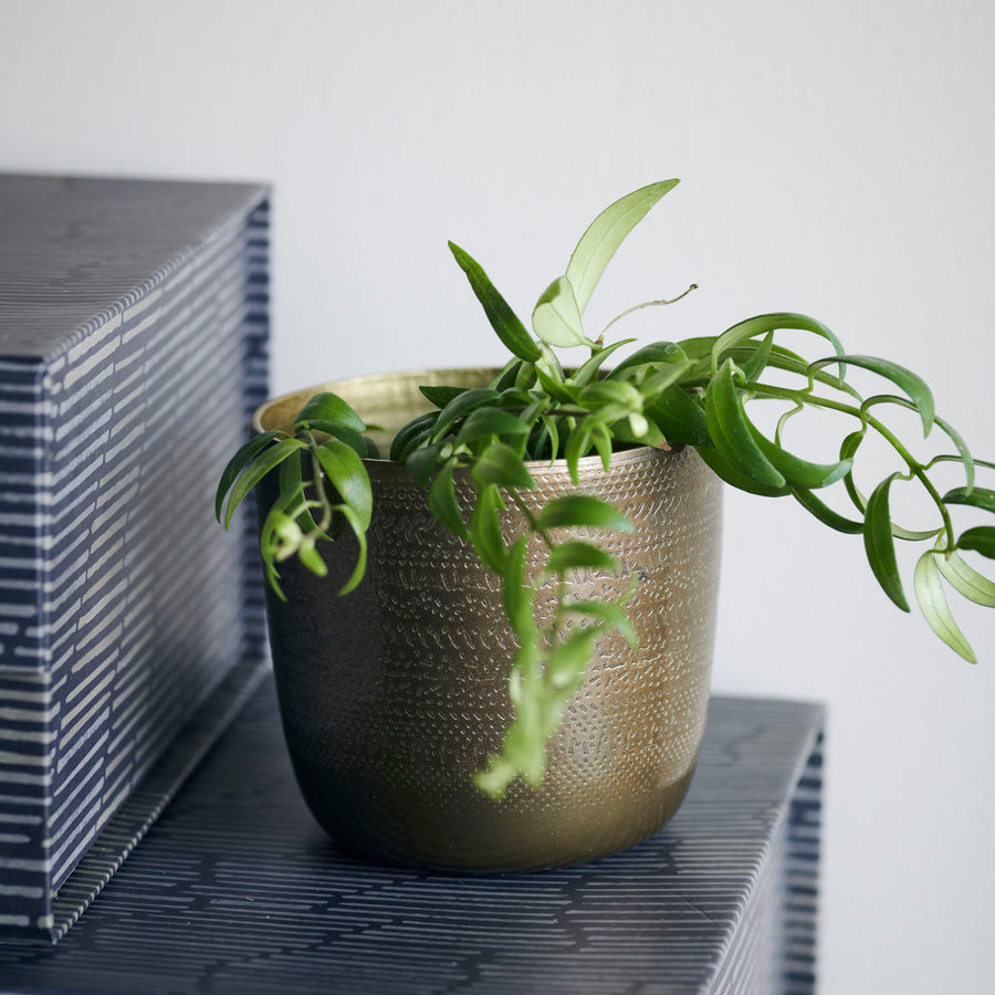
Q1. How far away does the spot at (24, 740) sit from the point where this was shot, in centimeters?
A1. About 60.3 centimeters.

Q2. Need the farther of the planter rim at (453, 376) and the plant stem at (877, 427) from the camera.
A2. The planter rim.

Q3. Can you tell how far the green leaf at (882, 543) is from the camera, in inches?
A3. About 23.4 inches.

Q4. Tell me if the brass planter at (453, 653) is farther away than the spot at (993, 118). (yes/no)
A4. No.

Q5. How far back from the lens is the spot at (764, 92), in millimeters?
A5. About 773 millimeters.

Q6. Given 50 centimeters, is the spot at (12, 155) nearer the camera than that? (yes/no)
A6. No.

